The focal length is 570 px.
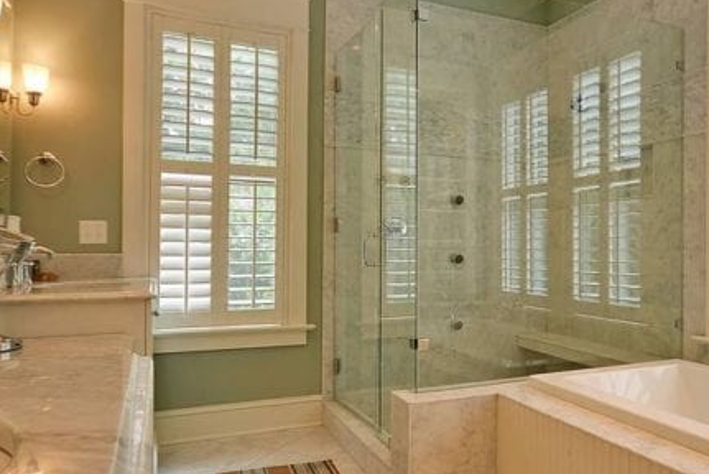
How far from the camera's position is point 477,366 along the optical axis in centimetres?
264

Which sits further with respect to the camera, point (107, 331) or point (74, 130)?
point (74, 130)

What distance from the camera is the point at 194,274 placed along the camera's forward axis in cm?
318

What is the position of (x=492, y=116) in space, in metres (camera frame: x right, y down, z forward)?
(0.80, -0.69, 3.20)

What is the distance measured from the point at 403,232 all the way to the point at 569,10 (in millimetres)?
1707

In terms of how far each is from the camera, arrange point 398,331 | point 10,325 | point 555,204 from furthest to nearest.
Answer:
point 555,204 > point 398,331 > point 10,325

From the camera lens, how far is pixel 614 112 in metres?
2.91

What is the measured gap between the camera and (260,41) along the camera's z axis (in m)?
3.32

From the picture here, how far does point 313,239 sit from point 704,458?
236 cm

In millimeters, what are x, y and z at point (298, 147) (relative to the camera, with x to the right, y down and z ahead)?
(-295, -504, 3341)

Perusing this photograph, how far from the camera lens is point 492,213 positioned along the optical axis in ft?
10.4

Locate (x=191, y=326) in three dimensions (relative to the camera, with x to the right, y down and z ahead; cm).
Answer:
(-84, 48, 318)

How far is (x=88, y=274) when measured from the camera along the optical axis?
3045 millimetres

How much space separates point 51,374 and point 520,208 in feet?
8.42

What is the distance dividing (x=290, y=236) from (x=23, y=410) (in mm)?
2452

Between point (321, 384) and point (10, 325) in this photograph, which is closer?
point (10, 325)

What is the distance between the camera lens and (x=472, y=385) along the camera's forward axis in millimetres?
2352

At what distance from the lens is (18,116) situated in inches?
119

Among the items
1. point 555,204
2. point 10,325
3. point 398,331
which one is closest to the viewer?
point 10,325

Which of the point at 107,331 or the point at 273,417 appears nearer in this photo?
the point at 107,331

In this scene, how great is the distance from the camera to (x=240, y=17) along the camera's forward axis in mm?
3296

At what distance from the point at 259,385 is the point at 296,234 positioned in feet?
2.87

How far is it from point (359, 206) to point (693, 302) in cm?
175
